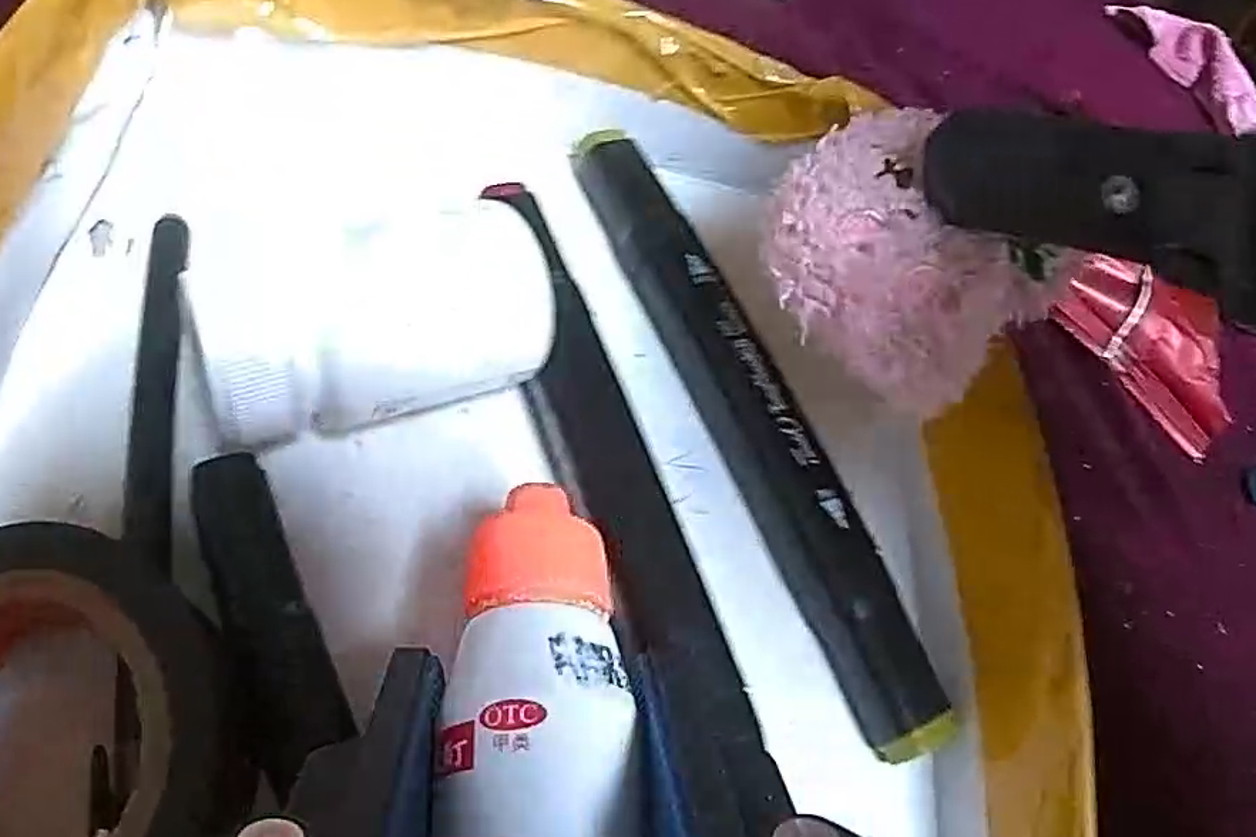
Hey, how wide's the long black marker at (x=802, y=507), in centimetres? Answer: That'd be about 1.7 cm.
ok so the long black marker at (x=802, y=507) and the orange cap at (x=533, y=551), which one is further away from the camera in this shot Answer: My answer is the long black marker.
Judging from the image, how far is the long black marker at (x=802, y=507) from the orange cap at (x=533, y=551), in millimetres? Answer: It's about 52 mm.
